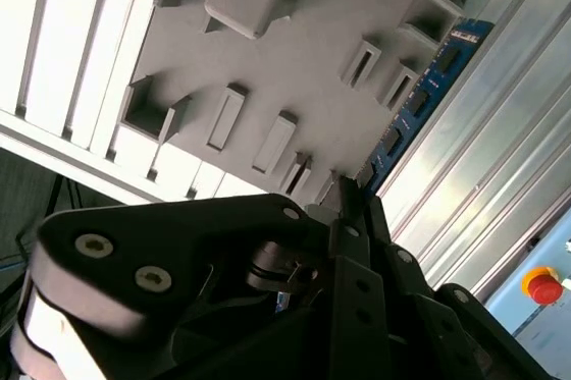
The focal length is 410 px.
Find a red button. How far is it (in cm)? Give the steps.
Location: (544, 289)
Edge pixels: (533, 279), (556, 301)
Apparent size = √((556 - 533)² + (301 - 279)²) = 32 px
Actual size ≈ 2.9 cm
Depth = focal length × actual size / apparent size = 410 × 2.9 / 32 = 37.2 cm
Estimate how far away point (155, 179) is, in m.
0.385
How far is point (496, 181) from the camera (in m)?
0.386
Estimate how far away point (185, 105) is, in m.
0.334
